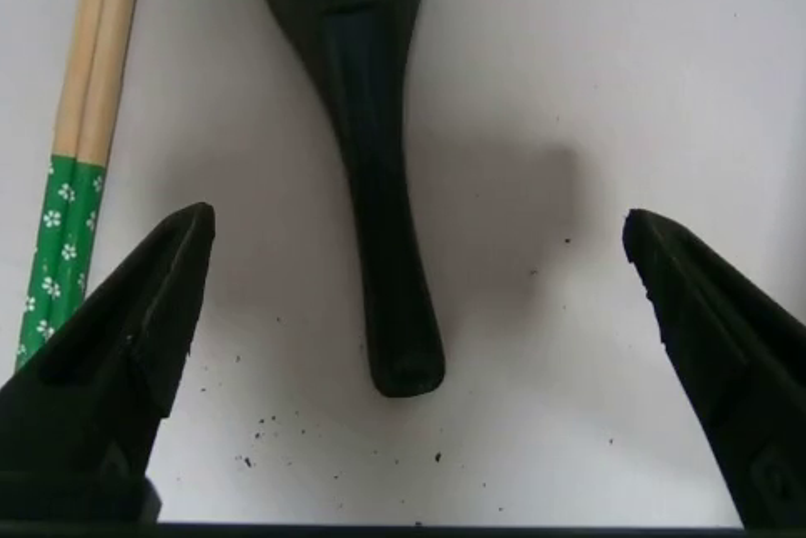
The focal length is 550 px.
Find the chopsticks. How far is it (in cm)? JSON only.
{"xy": [85, 104], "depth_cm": 16.1}
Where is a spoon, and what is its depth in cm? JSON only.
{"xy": [371, 154], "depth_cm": 15.9}
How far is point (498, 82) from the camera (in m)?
0.173
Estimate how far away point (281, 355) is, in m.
0.165
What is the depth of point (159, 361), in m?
0.091
